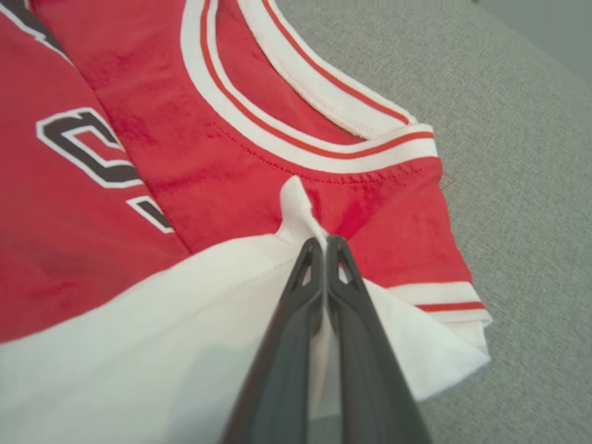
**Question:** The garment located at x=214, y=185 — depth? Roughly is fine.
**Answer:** 140mm.

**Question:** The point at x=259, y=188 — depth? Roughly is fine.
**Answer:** 143mm.

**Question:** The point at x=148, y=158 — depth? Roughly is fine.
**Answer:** 138mm.

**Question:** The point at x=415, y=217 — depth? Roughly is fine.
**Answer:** 133mm.

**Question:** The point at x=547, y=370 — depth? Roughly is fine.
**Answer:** 139mm.

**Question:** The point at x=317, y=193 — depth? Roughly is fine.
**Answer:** 145mm.

